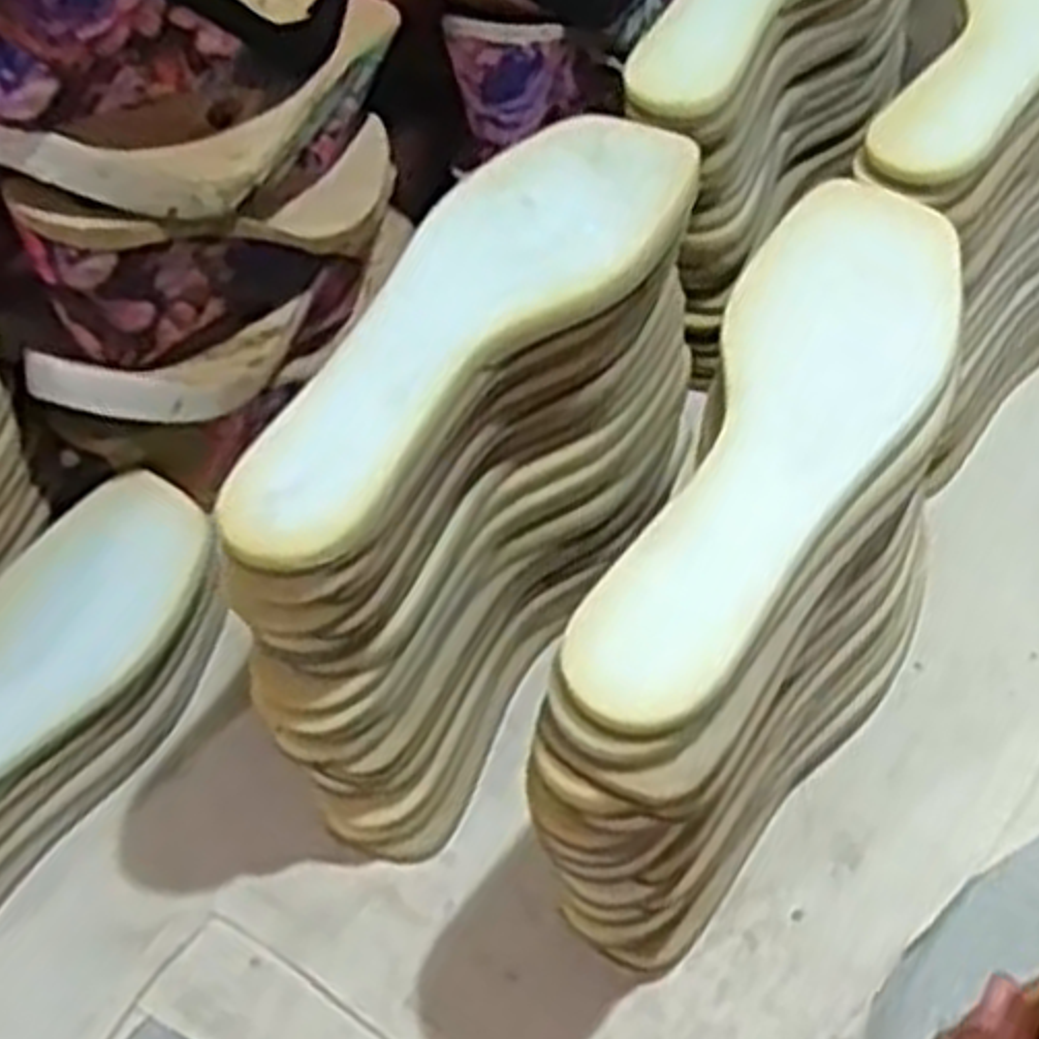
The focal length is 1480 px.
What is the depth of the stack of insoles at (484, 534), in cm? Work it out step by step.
Endpoints: (685, 136), (291, 760)
Real span ≈ 31.1 cm
Span in pixels = √((685 − 291)² + (760 − 136)²) = 738 px
Distance from the camera = focal length × real span ÷ span in pixels = 1480 × 31.1 ÷ 738 = 62.4 cm
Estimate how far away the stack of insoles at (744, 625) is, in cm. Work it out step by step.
Endpoints: (946, 217), (588, 943)
Real span ≈ 31.4 cm
Span in pixels = √((946 − 588)² + (943 − 217)²) = 809 px
Distance from the camera = focal length × real span ÷ span in pixels = 1480 × 31.4 ÷ 809 = 57.4 cm
